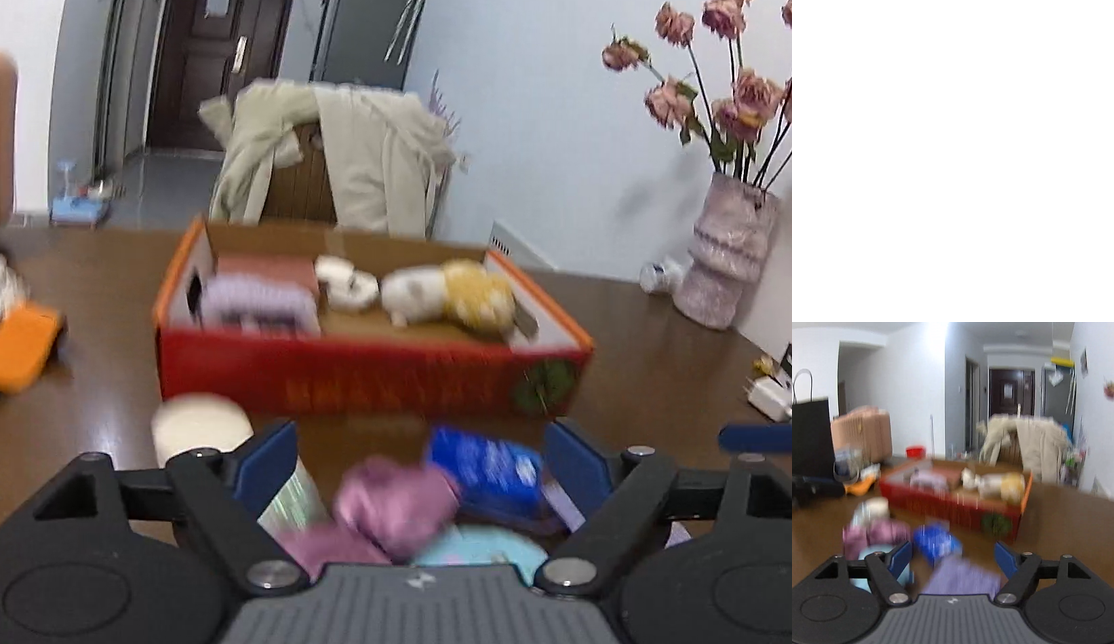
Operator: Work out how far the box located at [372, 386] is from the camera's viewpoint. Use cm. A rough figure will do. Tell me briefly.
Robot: In camera coordinates, the box located at [372, 386] has a depth of 35 cm.
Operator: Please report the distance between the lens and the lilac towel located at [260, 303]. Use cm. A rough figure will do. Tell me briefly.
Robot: The lilac towel located at [260, 303] sits 41 cm from the camera.
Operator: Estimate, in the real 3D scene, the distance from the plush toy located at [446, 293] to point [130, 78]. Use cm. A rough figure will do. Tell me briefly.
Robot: distance from the plush toy located at [446, 293] to point [130, 78] is roughly 404 cm
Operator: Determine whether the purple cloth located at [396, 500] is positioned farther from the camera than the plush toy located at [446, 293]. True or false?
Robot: false
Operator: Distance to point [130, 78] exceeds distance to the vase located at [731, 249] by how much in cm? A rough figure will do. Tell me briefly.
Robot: Point [130, 78] is farther from the camera than the vase located at [731, 249] by 268 cm.
